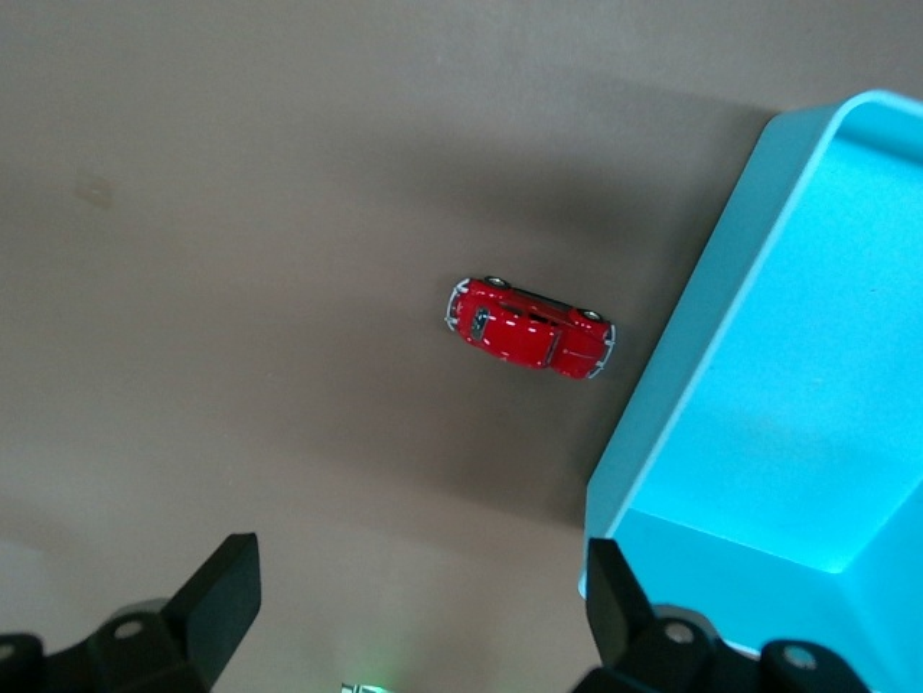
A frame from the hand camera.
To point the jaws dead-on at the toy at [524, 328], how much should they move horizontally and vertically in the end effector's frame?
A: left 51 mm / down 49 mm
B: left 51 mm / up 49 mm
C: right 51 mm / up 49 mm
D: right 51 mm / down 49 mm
C
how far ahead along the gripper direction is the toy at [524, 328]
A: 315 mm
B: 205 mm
B
